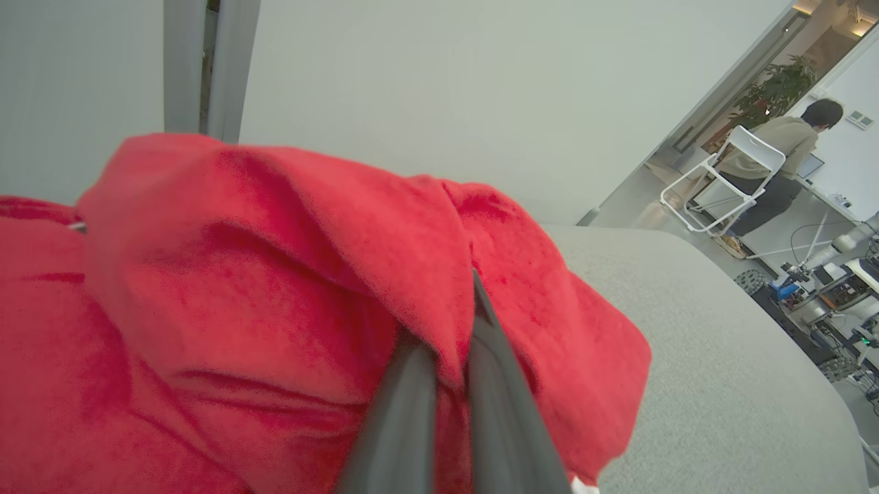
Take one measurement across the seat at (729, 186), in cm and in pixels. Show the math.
Real size ~ 44.0 cm
Edge pixels: (704, 159), (749, 207)
Size in the image = sqrt((749 - 704)**2 + (207 - 159)**2) = 66 px
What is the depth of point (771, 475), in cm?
25.3
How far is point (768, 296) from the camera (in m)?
1.641
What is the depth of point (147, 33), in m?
0.328
